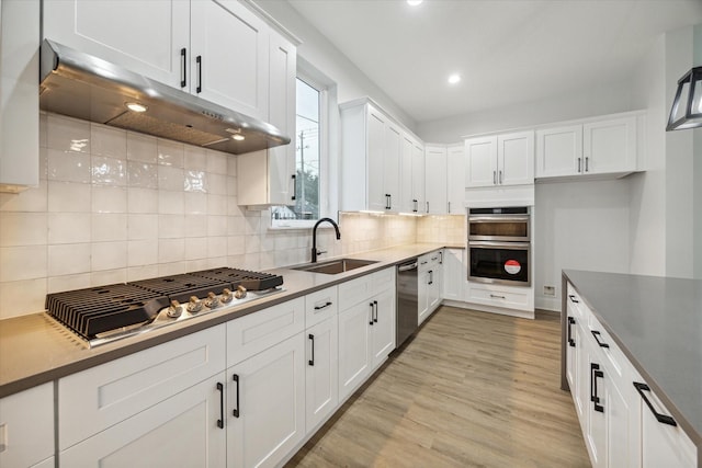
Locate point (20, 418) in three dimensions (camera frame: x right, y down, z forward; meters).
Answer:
(-0.77, 0.43, 0.67)

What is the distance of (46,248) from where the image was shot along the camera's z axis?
116 cm

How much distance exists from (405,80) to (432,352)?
10.5 ft

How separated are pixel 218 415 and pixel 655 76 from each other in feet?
15.3

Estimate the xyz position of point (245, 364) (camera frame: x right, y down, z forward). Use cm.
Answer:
(-45, 55, 123)

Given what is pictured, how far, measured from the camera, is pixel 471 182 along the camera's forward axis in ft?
13.5

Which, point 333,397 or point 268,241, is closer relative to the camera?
point 333,397

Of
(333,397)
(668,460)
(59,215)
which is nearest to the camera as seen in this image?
(668,460)

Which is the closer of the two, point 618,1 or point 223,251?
point 223,251

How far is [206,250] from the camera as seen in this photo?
1.74 metres

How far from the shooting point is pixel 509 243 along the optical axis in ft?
12.5

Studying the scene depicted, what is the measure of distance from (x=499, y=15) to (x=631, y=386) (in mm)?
2863

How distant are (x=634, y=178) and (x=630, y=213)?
46cm

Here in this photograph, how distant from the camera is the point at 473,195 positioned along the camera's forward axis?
4.12 metres

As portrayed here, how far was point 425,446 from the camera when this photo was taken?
1657 mm

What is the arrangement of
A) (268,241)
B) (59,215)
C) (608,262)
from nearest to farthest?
(59,215) < (268,241) < (608,262)

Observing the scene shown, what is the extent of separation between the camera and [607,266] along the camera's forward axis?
12.6 feet

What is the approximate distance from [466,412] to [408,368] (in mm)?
630

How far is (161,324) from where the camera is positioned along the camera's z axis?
0.97 metres

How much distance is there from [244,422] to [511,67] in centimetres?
414

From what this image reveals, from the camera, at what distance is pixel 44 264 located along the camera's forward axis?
3.78 feet

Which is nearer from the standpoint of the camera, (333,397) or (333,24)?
(333,397)

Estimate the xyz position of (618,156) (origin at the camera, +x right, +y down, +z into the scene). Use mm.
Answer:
(3083, -899, 3328)
